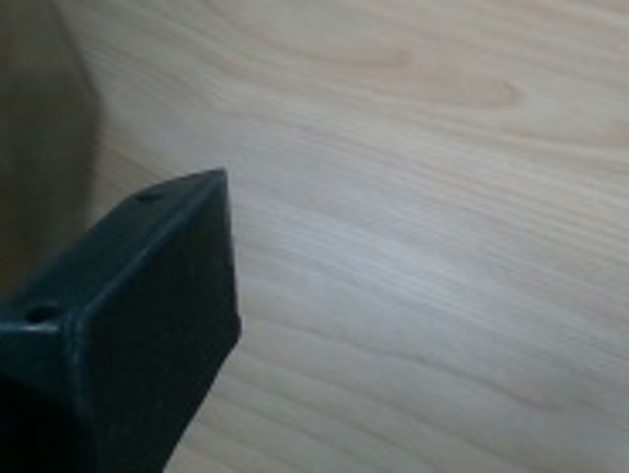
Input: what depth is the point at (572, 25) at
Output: 250 mm
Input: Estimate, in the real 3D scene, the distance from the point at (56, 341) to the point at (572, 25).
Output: 230 mm
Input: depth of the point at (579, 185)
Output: 217 mm
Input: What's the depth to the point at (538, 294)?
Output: 202 mm
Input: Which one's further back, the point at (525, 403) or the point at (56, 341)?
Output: the point at (525, 403)
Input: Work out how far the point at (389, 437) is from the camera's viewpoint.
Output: 192 mm
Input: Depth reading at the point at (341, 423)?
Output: 196 mm
